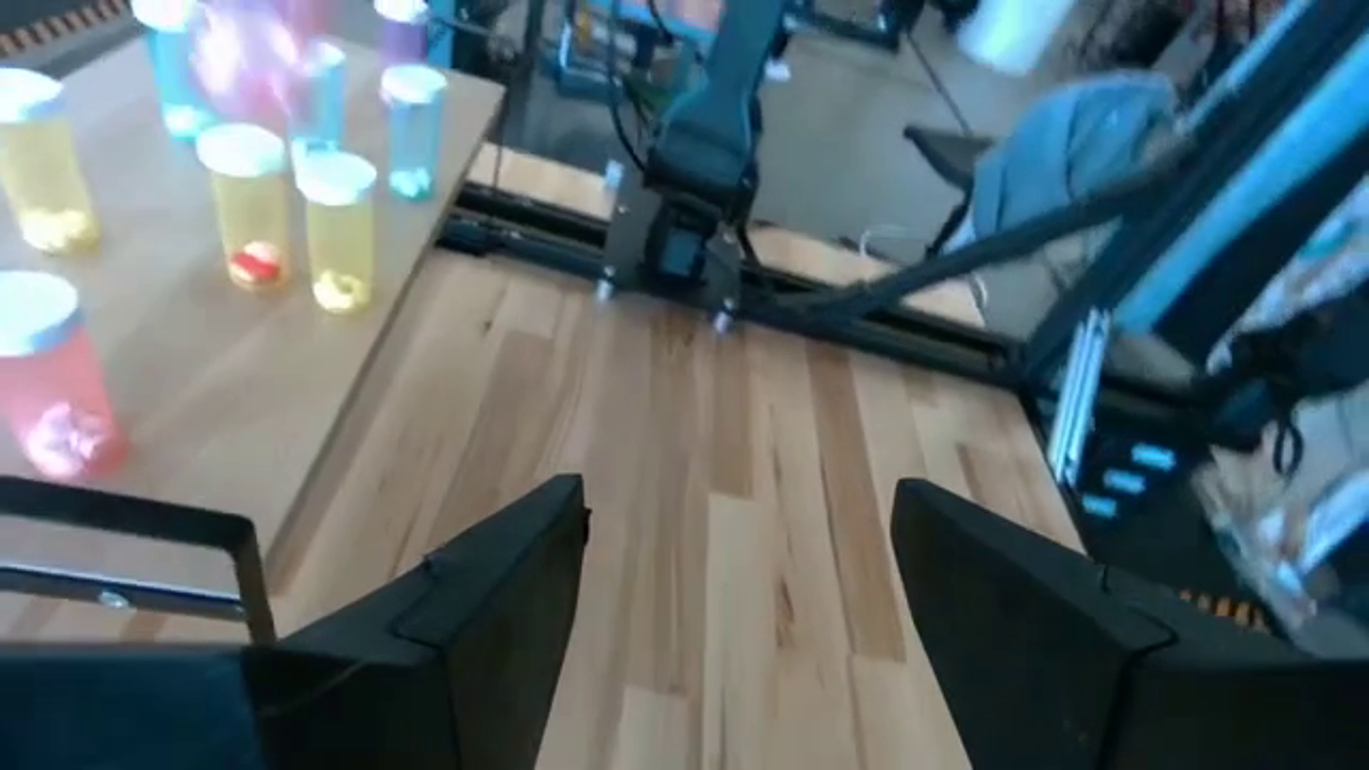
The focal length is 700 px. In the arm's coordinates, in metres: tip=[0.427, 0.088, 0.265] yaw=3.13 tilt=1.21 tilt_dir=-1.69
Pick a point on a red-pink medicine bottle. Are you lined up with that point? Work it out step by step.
Red-pink medicine bottle: pixel (54, 403)
Spot straight below the gripper: below the picture
Gap right in the picture ~ -0.174 m
Gap up in the picture ~ 0.077 m
Picture right, in the arm's axes = (cos(yaw), sin(yaw)) = (cos(3.13), sin(3.13)) = (-1.000, 0.012)
Picture up, in the arm's axes = (-sin(yaw), cos(yaw)) = (-0.012, -1.000)
Move = gap right * picture right + gap up * picture up = -0.174 * (-1.000, 0.012) + 0.077 * (-0.012, -1.000) = (0.173, -0.079) m
Target = tip + move = (0.427, 0.088) + (0.173, -0.079) = (0.600, 0.009) m
Length of the move = sqrt(0.173**2 + (-0.079)**2) = 0.190 m
Lined up (within 0.02 m)? 0.190 >= 0.02, so no
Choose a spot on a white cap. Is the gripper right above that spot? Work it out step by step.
White cap: pixel (39, 306)
Spot straight below the gripper: below the picture
Gap right in the picture ~ -0.171 m
Gap up in the picture ~ 0.081 m
Picture right, in the arm's axes = (cos(yaw), sin(yaw)) = (cos(3.13), sin(3.13)) = (-1.000, 0.012)
Picture up, in the arm's axes = (-sin(yaw), cos(yaw)) = (-0.012, -1.000)
Move = gap right * picture right + gap up * picture up = -0.171 * (-1.000, 0.012) + 0.081 * (-0.012, -1.000) = (0.170, -0.083) m
Target = tip + move = (0.427, 0.088) + (0.170, -0.083) = (0.597, 0.005) m
Length of the move = sqrt(0.170**2 + (-0.083)**2) = 0.189 m
Lined up (within 0.02 m)? 0.189 >= 0.02, so no
